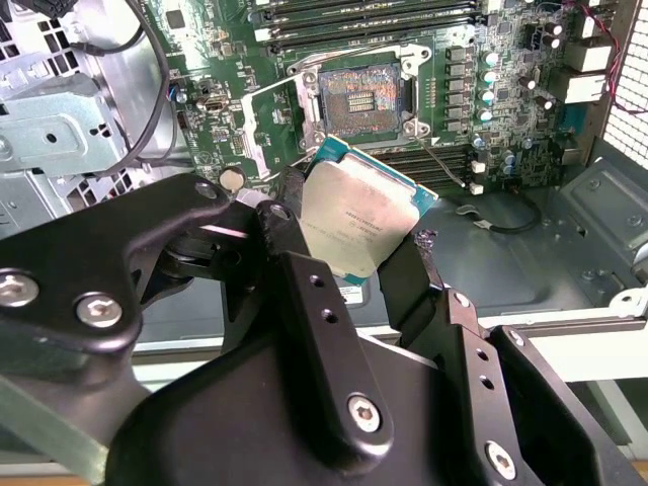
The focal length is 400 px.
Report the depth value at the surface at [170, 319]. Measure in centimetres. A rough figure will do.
Somewhere near 26 cm.

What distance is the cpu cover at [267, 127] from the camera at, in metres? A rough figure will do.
Its depth is about 0.31 m.

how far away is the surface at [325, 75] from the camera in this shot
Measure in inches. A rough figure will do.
Close to 11 in.

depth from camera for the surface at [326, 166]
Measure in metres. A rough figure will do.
The depth is 0.14 m.

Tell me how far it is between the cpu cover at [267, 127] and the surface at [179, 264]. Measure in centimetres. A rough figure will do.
About 23 cm apart.

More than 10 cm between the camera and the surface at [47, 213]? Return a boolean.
true

